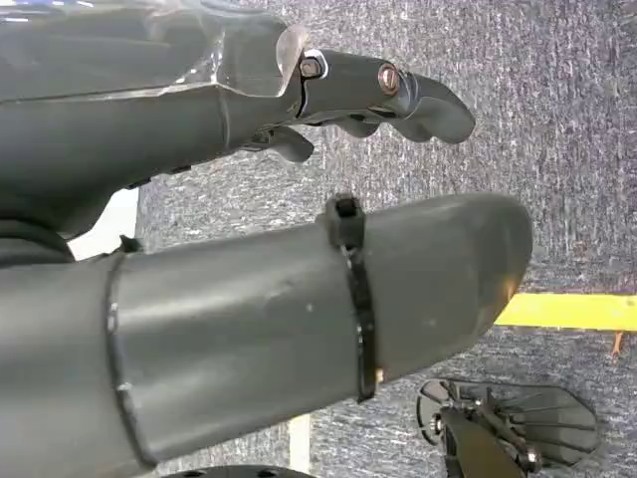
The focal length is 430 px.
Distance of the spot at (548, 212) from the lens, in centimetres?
51.7 cm.
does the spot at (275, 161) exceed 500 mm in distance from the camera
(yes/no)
Yes.
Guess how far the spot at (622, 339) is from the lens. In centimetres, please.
45.3 cm.
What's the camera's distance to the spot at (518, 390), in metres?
0.511 m.
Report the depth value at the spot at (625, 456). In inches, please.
17.3 in.
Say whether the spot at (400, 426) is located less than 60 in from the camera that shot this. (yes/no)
Yes.
